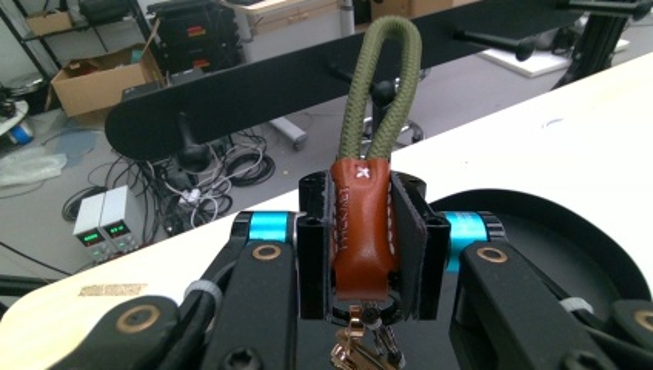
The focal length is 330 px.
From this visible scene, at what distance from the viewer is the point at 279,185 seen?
1.500 m

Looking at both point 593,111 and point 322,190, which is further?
point 593,111

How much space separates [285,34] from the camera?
1.724m

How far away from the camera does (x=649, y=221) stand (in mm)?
281

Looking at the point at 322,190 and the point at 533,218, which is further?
the point at 533,218

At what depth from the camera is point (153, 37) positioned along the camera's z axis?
87.16 inches

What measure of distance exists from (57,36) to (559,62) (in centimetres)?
327.9

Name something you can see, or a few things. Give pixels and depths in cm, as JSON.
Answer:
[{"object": "keychain", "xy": [359, 232], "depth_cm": 8.7}]

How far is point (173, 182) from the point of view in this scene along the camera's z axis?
143.4 cm

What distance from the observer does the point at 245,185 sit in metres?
1.518

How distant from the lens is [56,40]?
227.2 cm

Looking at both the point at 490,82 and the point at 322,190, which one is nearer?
the point at 322,190

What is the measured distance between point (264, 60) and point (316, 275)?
3.49 inches

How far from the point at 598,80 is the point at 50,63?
9.922ft

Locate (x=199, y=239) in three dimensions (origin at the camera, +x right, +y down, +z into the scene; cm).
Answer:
(-13.2, 5.9, 35.0)

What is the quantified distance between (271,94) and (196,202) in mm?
1366

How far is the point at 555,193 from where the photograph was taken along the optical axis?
31.8cm

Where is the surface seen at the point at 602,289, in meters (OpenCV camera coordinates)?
(0.199, 0.075, 0.236)
